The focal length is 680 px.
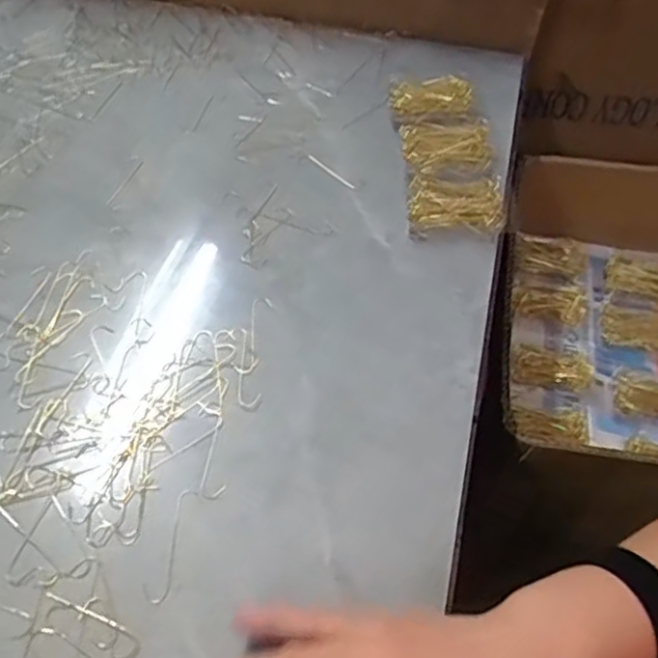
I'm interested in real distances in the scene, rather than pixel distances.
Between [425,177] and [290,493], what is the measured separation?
0.918 ft

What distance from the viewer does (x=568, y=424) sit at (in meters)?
0.606

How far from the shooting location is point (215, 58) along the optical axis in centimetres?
67.5

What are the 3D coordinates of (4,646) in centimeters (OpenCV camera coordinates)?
(-16.5, 16.1, 34.5)

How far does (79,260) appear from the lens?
0.503 metres

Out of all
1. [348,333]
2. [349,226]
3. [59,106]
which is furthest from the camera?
[59,106]

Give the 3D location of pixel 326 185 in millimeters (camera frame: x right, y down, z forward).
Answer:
(-2, -119, 563)

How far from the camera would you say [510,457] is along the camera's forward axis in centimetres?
53.9

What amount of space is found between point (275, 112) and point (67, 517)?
389 mm

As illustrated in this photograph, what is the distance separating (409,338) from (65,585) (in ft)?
0.841

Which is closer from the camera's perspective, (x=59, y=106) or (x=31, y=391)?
(x=31, y=391)

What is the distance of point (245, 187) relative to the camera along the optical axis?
0.548 metres

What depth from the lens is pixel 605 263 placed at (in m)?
0.741

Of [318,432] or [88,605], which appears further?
[318,432]

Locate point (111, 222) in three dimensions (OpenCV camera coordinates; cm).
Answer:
(-17.1, -8.4, 53.2)

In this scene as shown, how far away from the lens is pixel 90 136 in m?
0.593

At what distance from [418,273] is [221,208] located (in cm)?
16.3

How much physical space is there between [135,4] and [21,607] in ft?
2.051

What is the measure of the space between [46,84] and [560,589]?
60.6 cm

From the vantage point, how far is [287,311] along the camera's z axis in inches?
18.80

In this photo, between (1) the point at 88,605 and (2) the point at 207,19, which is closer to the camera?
(1) the point at 88,605

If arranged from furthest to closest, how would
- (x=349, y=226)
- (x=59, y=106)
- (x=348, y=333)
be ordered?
(x=59, y=106), (x=349, y=226), (x=348, y=333)

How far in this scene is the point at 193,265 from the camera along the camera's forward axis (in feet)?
1.640
